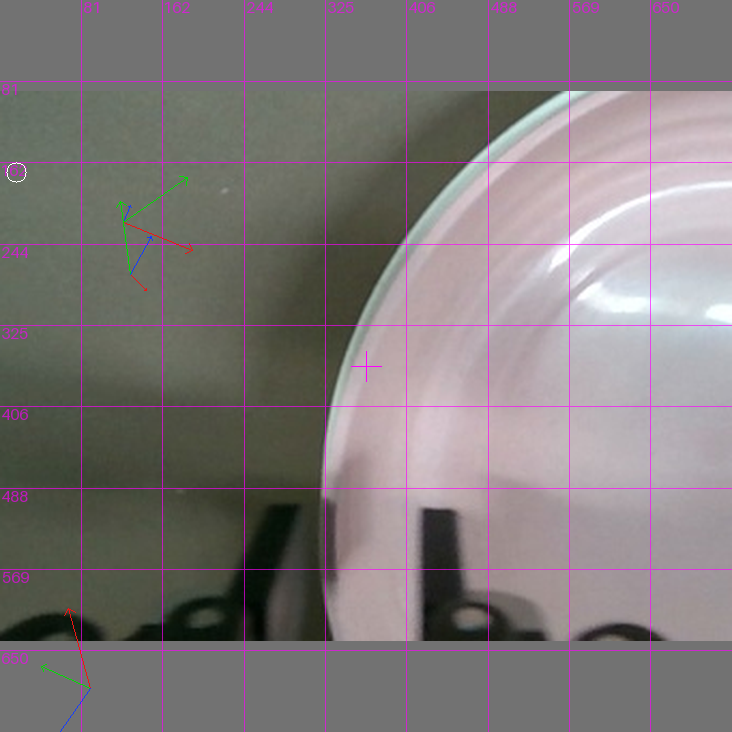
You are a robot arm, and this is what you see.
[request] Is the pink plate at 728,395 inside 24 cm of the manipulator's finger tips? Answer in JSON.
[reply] {"estimate": true}
